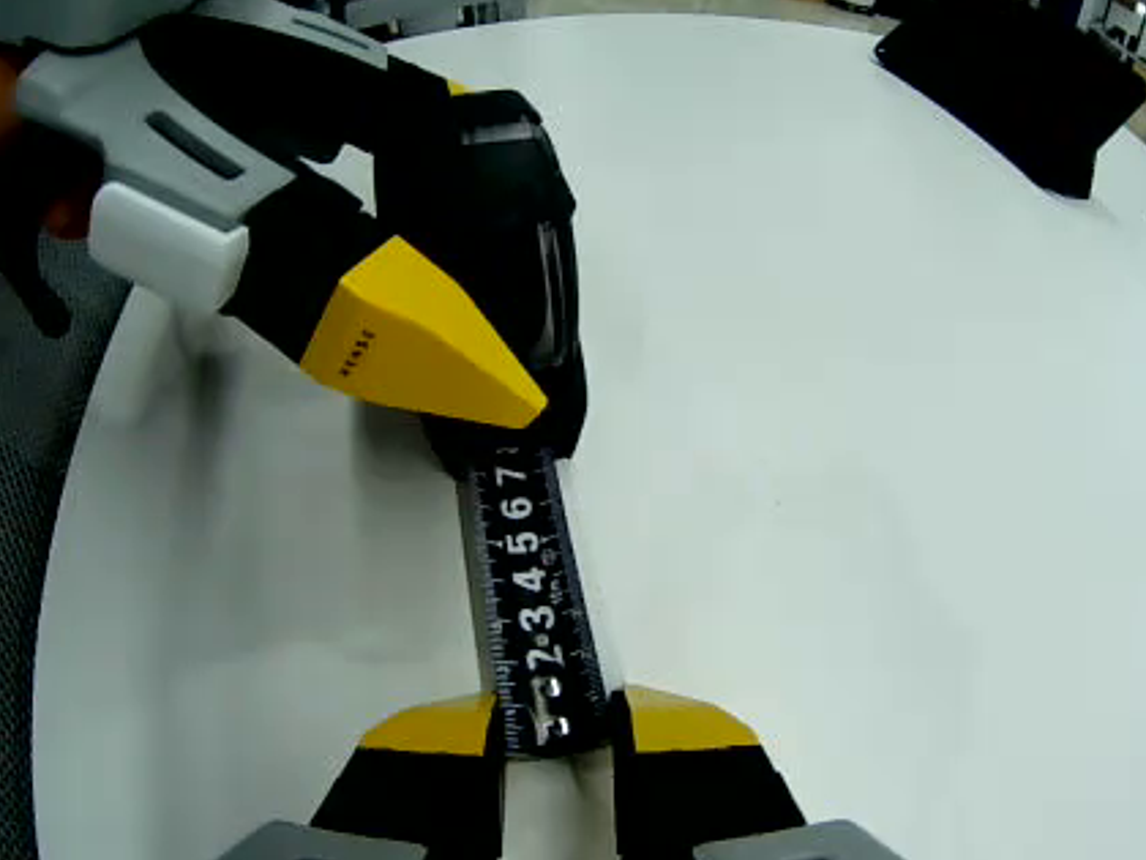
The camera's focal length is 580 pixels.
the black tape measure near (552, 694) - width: 24 mm
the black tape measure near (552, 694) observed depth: 114 mm
